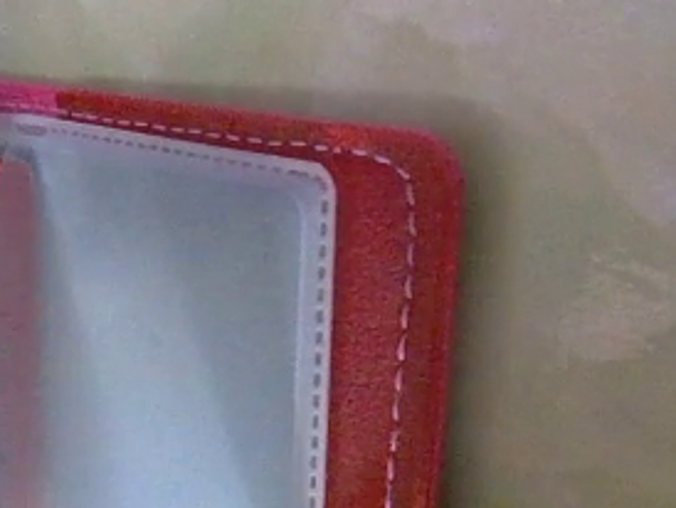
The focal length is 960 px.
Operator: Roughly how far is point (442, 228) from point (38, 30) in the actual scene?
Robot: I'd say 66 mm.
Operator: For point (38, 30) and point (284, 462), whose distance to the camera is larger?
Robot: My answer is point (38, 30).
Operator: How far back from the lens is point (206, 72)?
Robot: I'd estimate 107 mm.
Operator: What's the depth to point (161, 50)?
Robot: It's roughly 111 mm from the lens.
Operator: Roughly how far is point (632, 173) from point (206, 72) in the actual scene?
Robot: Looks like 50 mm.
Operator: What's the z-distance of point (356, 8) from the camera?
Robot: Approximately 94 mm.
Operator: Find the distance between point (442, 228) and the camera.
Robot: About 87 mm.
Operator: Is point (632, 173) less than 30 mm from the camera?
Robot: no
